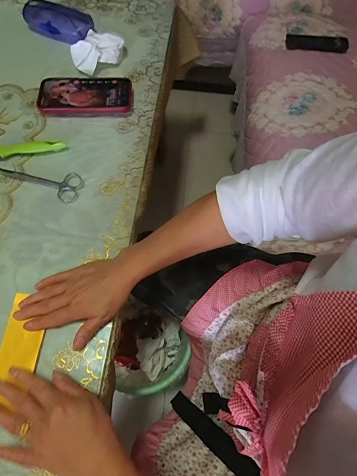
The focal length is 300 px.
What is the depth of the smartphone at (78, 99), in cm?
55.1
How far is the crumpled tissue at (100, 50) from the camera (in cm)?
58.9
